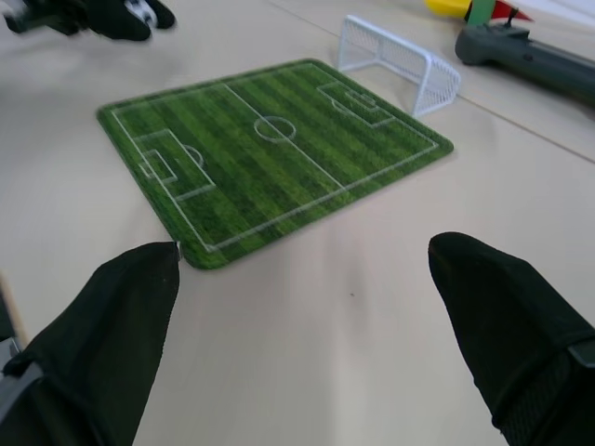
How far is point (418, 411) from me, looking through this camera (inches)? 6.4 in
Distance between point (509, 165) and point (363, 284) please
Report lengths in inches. 7.2 in
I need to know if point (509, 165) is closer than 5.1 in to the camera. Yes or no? no
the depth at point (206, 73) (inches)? 14.7 in
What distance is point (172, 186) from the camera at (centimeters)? 25.3 cm
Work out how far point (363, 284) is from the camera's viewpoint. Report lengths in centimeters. 20.8 cm
